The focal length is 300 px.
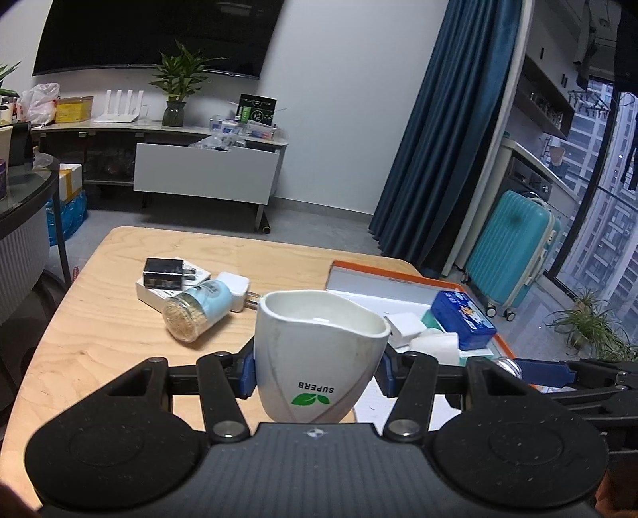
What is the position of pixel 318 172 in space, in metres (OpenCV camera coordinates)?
(0.005, -0.577, 1.620)

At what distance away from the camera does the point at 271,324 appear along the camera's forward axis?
0.344 feet

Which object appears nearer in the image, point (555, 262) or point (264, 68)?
point (264, 68)

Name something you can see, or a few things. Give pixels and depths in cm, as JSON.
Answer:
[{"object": "white SUPERB cup", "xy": [319, 359], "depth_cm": 10.3}, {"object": "toothpick jar", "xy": [197, 311], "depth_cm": 25.7}, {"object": "table", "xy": [104, 339], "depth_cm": 23.1}]

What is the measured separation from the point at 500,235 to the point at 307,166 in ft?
3.60

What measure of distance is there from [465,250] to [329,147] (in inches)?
39.22

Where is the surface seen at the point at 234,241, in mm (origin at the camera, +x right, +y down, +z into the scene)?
(-133, -53, 467)

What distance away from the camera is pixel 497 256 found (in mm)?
1276

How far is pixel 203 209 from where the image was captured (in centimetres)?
140.1

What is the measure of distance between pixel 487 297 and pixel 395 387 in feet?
4.76

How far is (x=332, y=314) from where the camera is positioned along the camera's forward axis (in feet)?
0.43

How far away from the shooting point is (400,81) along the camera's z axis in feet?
4.44

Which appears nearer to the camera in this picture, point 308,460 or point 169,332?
point 308,460

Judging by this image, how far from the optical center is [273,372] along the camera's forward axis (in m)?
0.11

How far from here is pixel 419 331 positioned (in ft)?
1.11

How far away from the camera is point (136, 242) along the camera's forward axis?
0.39 metres

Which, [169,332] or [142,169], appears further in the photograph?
[142,169]

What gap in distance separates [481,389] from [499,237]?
150.9 cm
